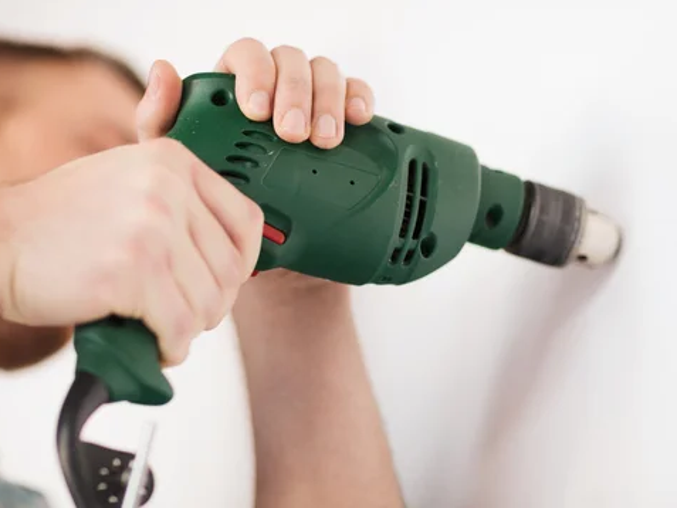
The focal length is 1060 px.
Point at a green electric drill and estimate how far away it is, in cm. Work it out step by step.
Position in the image: (325, 236)
Opposite edges: (78, 359), (568, 193)
Apparent size = √((568 − 78)² + (359 − 193)²) = 517 px
True size ≈ 25.2 cm
Distance = focal length × true size / apparent size = 1060 × 25.2 / 517 = 51.7 cm
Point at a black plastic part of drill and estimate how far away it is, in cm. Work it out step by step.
Position in the image: (548, 226)
Opposite edges: (538, 261), (558, 190)
Apparent size = √((558 − 538)² + (261 − 190)²) = 74 px
True size ≈ 3.8 cm
Distance = focal length × true size / apparent size = 1060 × 3.8 / 74 = 54.4 cm
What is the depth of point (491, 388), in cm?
59.4
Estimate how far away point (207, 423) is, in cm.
78.3
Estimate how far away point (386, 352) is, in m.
0.680
